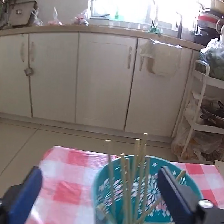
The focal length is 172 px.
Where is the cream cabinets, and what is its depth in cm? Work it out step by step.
Location: (99, 81)
Opposite edges: (77, 78), (130, 84)
Span in pixels = √((130 − 77)² + (84 − 78)²) = 53 px
True span ≈ 36.2 cm
Distance from the camera = focal length × true span / span in pixels = 172 × 36.2 / 53 = 117.5 cm
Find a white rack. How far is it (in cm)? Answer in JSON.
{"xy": [215, 128], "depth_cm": 85.7}
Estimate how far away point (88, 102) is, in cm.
120.2
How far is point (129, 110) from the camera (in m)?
1.178
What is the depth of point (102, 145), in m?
1.218
